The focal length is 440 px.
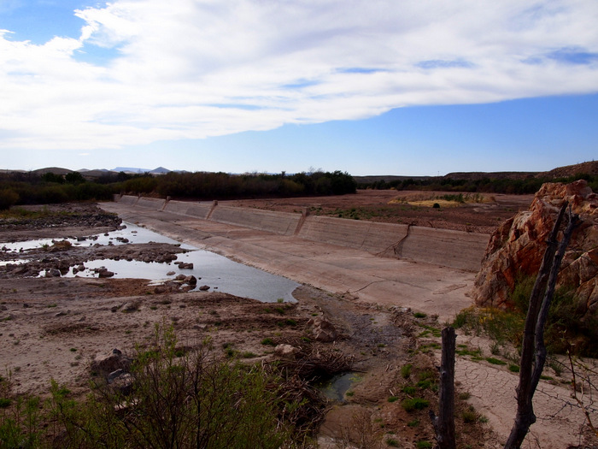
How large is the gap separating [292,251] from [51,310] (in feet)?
35.5

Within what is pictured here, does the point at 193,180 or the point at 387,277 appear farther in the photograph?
the point at 193,180

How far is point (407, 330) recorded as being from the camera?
32.1ft

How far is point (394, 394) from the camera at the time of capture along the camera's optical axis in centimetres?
688

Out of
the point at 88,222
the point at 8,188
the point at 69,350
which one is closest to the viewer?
the point at 69,350

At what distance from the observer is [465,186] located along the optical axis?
5847 cm

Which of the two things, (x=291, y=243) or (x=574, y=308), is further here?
(x=291, y=243)

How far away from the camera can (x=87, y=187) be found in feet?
196

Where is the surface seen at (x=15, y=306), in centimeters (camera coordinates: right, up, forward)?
(-709, -205, 1111)

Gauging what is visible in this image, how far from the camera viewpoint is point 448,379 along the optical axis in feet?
12.0

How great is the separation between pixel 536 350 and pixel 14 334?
9.47m

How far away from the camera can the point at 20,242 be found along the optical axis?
2469 centimetres

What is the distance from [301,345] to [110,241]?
20130mm

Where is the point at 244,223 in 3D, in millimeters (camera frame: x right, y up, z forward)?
(-3634, 57, 29719)

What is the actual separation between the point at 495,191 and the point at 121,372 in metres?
52.3

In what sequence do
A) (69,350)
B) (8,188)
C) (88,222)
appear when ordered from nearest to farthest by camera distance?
(69,350), (88,222), (8,188)

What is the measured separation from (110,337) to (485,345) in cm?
723

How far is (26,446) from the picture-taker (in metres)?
3.87

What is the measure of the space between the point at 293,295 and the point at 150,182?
52.0 m

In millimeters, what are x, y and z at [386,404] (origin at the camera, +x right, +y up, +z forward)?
(1315, -2693, 6660)

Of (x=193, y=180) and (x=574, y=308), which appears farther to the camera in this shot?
(x=193, y=180)

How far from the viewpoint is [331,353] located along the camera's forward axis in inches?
325

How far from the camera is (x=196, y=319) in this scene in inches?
398
